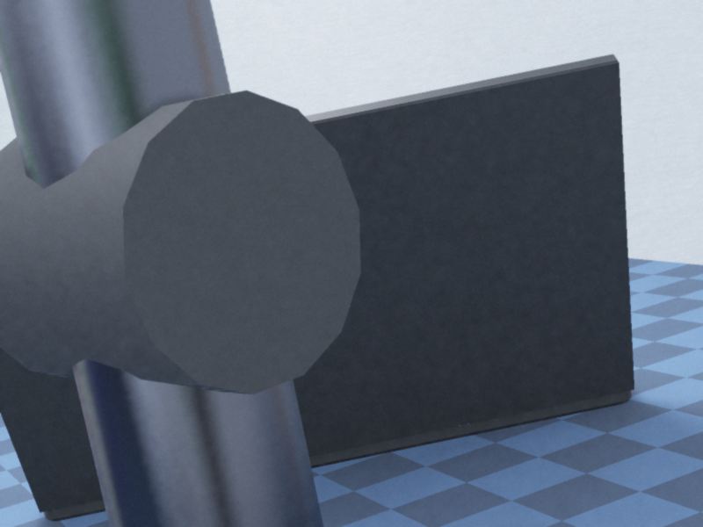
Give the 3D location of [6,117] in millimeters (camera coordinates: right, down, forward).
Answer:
(-745, -316, 3087)

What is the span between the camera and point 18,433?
691mm

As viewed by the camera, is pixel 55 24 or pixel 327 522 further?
pixel 327 522

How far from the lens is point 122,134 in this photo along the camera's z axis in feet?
1.147

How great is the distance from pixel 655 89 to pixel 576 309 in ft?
8.103

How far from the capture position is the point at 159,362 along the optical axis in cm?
34.3

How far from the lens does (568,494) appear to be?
0.617 metres

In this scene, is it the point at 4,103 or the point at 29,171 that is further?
the point at 4,103

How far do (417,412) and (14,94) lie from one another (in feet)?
1.289

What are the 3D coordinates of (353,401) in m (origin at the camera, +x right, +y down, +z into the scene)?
(0.001, 0.069, 0.708)

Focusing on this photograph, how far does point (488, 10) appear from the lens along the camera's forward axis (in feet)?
9.994

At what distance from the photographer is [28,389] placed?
0.676 metres

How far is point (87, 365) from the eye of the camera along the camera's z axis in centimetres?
36.8

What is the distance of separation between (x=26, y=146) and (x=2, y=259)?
0.031 meters

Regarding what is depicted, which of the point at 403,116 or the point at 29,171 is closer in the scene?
the point at 29,171

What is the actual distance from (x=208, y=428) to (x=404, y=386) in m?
0.349

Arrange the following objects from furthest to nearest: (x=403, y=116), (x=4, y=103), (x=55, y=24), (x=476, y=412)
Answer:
(x=4, y=103), (x=476, y=412), (x=403, y=116), (x=55, y=24)

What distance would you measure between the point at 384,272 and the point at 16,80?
1.075ft

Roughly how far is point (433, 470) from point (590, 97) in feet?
0.635

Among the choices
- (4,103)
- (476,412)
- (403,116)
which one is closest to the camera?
(403,116)

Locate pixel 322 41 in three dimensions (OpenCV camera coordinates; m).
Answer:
(-0.061, -0.475, 3.058)

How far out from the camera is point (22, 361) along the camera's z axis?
1.307ft

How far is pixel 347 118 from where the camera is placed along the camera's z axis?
0.616 m
